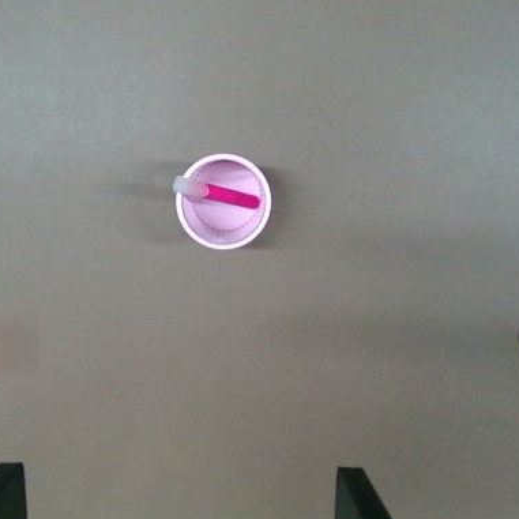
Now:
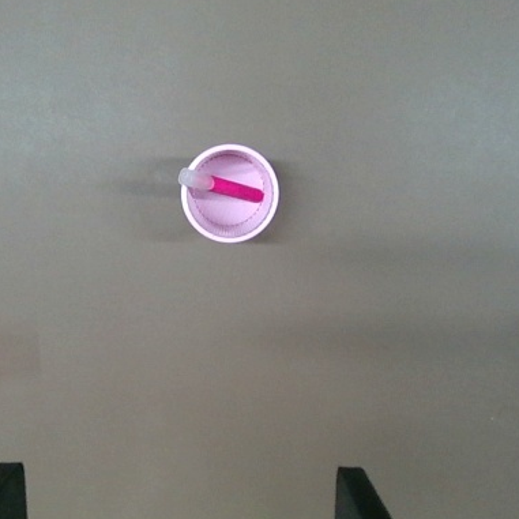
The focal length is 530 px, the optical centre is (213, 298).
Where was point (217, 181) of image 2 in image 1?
[212, 189]
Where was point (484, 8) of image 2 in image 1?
[486, 24]
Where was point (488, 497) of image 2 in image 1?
[472, 506]
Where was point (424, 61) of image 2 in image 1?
[424, 75]
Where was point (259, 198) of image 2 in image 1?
[255, 204]
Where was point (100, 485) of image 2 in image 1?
[92, 476]
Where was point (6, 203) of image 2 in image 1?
[10, 201]
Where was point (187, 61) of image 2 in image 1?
[189, 68]
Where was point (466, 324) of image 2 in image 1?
[457, 336]
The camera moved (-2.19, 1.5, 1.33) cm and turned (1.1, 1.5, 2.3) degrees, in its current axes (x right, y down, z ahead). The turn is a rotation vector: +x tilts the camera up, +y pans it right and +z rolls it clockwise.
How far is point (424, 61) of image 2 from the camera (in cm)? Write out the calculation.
Match in image 1: (424, 75)
Lens distortion: small
Without the rotation = (424, 75) rotated by (-1.1, -1.5, -2.3) degrees = (398, 81)
Parallax in x = 398 - 424 = -26 px
Pixels from centre = 398 - 213 = 185 px
Depth = (focal length × move right - pixels from centre × move ahead) / parallax = (530 × (-2.19) - 185 × 1.33) / (-26) = (-1160.7 - 246.05) / (-26) = -1406.75 / (-26) = 54.1 cm
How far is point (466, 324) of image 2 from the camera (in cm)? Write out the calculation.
Match in image 1: (457, 336)
Lens distortion: small
Without the rotation = (457, 336) rotated by (-1.1, -1.5, -2.3) degrees = (442, 336)
Parallax in x = 442 - 466 = -24 px
Pixels from centre = 442 - 213 = 229 px
Depth = (focal length × move right - pixels from centre × move ahead) / parallax = (530 × (-2.19) - 229 × 1.33) / (-24) = (-1160.7 - 304.57) / (-24) = -1465.27 / (-24) = 61.1 cm
